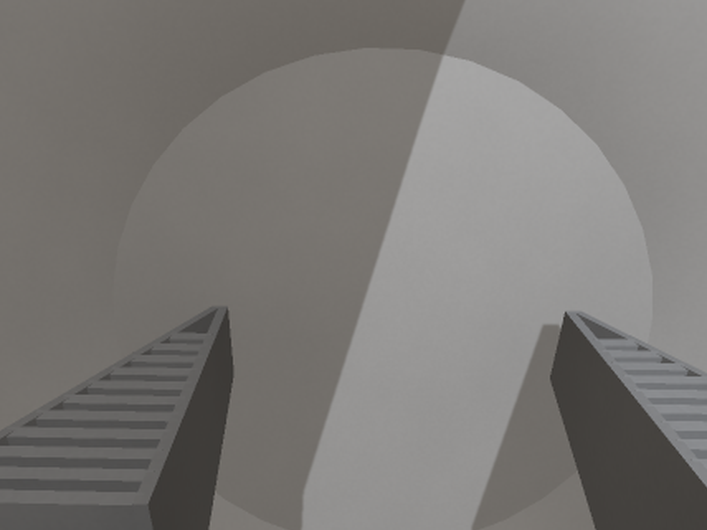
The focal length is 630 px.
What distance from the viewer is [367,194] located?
0.117 meters

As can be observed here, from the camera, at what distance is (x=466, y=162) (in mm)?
115

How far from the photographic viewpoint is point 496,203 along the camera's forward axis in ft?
0.386

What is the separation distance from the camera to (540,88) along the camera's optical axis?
110mm

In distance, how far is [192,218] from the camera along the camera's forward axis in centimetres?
11.9

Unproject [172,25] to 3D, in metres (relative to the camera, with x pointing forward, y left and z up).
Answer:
(0.103, 0.030, 0.040)

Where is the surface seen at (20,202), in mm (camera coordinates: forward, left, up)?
(112, 60, 11)

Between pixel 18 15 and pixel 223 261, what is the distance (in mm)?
54

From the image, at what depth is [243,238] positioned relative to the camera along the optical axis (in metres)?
0.120

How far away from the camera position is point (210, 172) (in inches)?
4.58

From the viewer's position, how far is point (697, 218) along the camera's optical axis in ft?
0.375

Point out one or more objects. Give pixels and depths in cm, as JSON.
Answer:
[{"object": "plate", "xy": [377, 160], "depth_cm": 11.5}]
